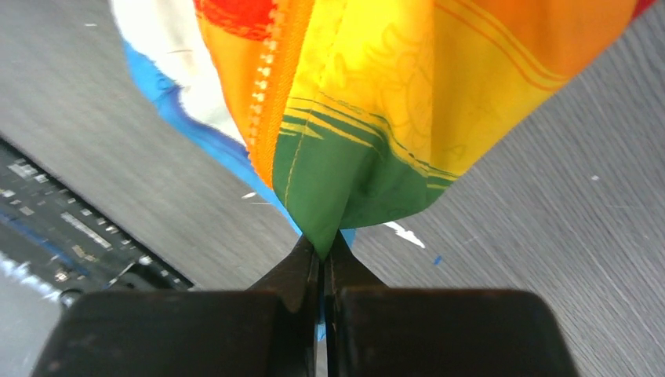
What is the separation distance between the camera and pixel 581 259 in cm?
17.9

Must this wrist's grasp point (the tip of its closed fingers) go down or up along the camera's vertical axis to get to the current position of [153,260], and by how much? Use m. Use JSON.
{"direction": "down", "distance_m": 0.031}

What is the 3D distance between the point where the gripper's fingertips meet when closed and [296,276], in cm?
6.1

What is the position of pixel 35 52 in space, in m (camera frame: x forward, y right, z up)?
(0.171, -0.149, 0.071)

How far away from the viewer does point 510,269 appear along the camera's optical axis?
0.191 meters

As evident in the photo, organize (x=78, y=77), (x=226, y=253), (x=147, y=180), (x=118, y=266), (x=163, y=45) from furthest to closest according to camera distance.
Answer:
(x=118, y=266), (x=226, y=253), (x=147, y=180), (x=78, y=77), (x=163, y=45)

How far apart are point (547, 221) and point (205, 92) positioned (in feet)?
0.592

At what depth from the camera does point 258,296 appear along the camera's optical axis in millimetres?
35

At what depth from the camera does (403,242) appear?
7.65 inches

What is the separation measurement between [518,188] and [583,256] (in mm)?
58

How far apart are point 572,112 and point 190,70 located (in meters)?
0.168

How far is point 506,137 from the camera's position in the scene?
5.99 inches

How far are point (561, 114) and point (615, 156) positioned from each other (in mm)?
34

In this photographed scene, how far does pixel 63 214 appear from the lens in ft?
0.767

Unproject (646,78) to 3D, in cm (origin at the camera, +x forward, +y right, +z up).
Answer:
(13.1, 12.4, 4.4)

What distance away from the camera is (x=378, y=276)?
0.696 feet

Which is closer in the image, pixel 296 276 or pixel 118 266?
pixel 296 276

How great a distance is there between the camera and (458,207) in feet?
0.577

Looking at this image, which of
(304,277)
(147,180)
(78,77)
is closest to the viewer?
(304,277)

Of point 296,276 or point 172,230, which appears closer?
point 296,276

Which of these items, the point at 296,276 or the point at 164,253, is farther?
the point at 164,253

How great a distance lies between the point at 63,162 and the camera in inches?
8.21

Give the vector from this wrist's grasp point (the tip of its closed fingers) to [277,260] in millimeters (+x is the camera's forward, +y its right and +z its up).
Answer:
(71, -30, -26)

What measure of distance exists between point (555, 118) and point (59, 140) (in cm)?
26.4

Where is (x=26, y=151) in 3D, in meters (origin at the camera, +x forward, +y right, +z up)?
(0.209, -0.189, 0.025)

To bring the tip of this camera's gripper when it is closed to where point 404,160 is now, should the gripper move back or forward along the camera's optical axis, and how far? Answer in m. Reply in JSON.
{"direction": "back", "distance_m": 0.043}

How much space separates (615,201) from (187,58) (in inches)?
8.28
